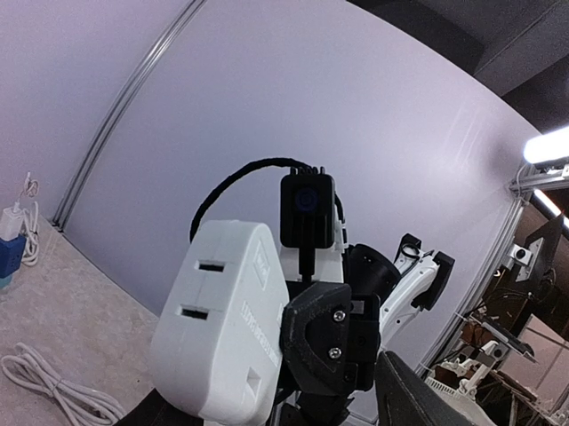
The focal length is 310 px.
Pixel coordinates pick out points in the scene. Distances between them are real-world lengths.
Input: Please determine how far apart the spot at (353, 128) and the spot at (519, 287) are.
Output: 56.7 centimeters
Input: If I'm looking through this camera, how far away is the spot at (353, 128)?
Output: 70.1 centimeters
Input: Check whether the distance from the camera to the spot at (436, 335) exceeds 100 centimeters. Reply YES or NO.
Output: NO
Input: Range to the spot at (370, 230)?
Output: 69.4 centimeters
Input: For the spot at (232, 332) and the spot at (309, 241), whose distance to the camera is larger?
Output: the spot at (309, 241)
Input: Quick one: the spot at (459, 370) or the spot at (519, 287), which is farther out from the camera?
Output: the spot at (459, 370)
